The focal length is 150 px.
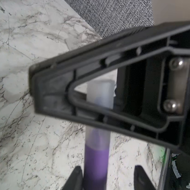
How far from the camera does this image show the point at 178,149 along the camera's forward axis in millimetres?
83

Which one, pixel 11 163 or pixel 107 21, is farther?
pixel 107 21

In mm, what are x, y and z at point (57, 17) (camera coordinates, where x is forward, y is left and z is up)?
(516, 123, 245)

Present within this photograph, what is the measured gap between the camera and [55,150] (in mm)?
267

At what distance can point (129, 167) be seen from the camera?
317 mm

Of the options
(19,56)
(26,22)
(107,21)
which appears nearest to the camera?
(19,56)

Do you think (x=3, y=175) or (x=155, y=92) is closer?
(x=155, y=92)

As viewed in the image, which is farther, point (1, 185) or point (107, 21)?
point (107, 21)

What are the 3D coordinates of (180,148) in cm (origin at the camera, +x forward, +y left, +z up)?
(8.4, -4.8, -2.7)

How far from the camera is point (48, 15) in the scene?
49.3 centimetres

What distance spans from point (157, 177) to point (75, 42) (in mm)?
405

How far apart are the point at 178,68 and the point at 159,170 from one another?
344 millimetres

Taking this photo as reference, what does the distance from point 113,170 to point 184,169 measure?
182 mm

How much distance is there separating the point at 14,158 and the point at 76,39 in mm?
368

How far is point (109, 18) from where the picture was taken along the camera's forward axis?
0.624 meters

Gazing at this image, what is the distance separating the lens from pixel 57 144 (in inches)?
10.82

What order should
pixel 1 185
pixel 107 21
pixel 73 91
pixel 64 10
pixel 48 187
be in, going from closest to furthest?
pixel 73 91 < pixel 1 185 < pixel 48 187 < pixel 64 10 < pixel 107 21

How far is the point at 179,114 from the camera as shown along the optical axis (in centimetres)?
7.8

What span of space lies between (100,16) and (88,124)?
65.6cm

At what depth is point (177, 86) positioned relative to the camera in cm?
7.6

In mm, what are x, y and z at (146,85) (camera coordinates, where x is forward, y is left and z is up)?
(85, -30, 5)

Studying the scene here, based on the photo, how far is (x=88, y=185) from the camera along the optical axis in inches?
3.50

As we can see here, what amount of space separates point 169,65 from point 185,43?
1.2 centimetres
